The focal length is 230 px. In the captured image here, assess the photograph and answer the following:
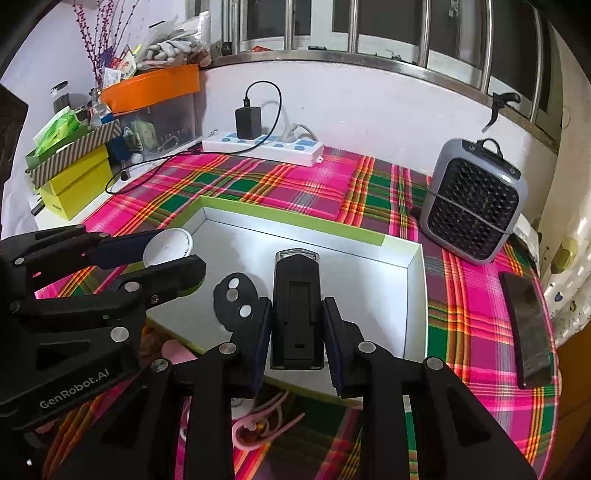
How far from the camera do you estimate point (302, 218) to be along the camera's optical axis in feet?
0.710

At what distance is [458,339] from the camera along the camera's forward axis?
6.13 inches

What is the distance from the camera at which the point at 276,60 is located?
1.206ft

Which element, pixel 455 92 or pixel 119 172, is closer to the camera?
pixel 455 92

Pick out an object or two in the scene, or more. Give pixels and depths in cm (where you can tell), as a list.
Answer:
- grey mini fan (477, 206): 18.4 cm
- pink cable (258, 424)
- dark phone (526, 332)
- black charger (249, 123): 38.8 cm

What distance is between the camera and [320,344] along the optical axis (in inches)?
3.97

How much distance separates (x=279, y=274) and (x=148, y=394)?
90 millimetres

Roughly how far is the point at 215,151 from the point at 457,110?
0.504 meters

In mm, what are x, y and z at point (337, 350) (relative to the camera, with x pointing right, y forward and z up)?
(16, 79, -39)

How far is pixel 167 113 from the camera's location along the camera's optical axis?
0.406 meters

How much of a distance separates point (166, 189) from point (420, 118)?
484 mm

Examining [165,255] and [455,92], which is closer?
[165,255]

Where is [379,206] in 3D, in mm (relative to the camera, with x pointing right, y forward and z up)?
(120, 298, 58)

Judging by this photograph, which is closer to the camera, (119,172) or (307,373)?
(307,373)

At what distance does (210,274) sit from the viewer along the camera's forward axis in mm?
205

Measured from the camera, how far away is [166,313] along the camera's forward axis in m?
0.173

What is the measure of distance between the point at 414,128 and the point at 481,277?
31.2cm

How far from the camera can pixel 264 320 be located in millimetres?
98
